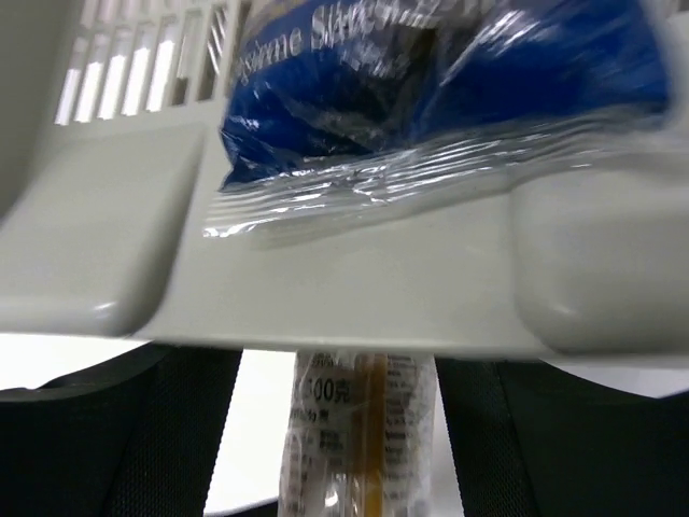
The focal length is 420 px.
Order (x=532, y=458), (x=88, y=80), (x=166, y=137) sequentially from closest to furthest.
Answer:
(x=532, y=458) → (x=166, y=137) → (x=88, y=80)

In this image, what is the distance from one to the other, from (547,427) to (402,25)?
65 millimetres

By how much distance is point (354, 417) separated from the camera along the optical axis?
14.7cm

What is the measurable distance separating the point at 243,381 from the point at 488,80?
0.315 meters

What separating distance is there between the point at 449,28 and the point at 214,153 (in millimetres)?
72

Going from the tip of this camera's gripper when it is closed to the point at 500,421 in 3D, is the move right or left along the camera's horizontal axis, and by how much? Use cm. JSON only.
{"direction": "right", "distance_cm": 3.4}

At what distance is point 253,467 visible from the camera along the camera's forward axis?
0.311 metres

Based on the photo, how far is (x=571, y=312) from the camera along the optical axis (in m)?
0.066

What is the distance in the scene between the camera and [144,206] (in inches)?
4.34

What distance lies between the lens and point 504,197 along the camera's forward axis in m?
0.079

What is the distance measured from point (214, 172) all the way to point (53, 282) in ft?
0.159

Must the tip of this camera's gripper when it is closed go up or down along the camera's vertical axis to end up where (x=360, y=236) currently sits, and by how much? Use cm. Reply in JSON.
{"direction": "up", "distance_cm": 2.3}

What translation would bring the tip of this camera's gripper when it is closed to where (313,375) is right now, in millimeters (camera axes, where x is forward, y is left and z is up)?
(7, 9, -25)

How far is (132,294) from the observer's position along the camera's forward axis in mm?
98

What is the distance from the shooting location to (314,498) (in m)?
0.143

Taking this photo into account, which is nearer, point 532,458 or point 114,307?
point 532,458

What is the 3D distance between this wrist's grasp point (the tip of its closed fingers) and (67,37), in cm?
13.9

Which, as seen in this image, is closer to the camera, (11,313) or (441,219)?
(441,219)

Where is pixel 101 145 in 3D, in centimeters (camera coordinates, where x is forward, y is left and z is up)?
(12.9, 7.8, 3.4)

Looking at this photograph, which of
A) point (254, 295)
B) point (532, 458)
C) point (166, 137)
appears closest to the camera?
point (532, 458)

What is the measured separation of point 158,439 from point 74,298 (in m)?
0.041

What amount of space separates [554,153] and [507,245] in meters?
0.018

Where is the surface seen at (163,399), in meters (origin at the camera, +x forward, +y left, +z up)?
(0.086, 0.039, -0.030)

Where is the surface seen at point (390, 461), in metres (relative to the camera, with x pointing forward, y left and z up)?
(0.143, -0.012, -0.070)

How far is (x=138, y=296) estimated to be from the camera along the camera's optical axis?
0.098 metres

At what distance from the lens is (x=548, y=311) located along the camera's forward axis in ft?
0.223
